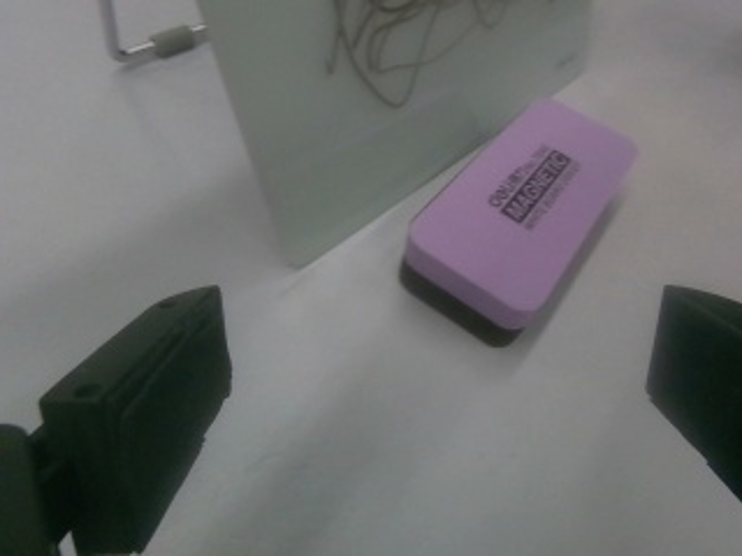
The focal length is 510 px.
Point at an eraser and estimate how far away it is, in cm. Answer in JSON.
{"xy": [497, 232], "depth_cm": 17.1}
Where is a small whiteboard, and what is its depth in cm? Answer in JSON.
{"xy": [379, 84], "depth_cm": 17.7}
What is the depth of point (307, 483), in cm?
14.5
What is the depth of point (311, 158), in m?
0.168
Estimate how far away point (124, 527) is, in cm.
6.1
